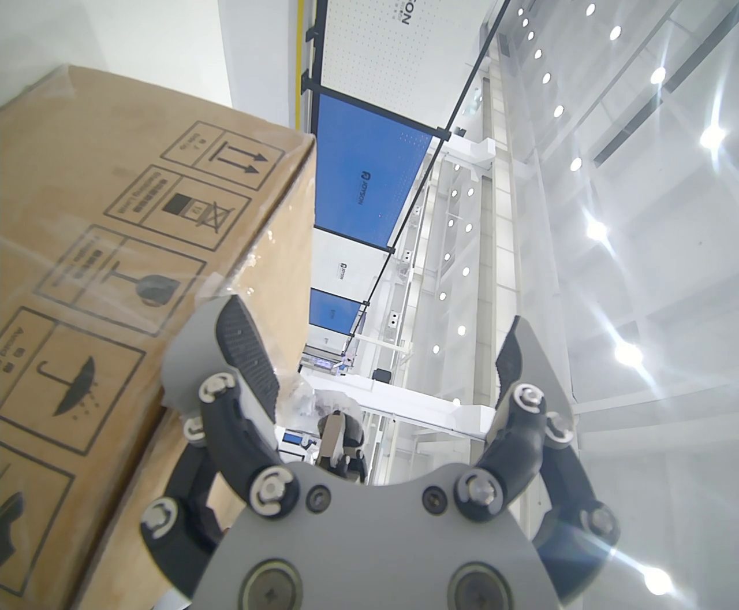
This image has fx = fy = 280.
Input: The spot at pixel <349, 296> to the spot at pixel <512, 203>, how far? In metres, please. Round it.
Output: around 6.97 m
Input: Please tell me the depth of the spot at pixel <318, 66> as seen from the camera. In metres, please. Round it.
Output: around 1.85 m
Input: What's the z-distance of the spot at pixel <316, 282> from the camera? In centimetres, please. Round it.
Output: around 401 cm
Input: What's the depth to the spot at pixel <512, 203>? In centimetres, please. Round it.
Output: around 840 cm
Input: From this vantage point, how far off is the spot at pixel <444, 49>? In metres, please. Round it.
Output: around 1.61 m
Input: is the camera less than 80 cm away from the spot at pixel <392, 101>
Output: no
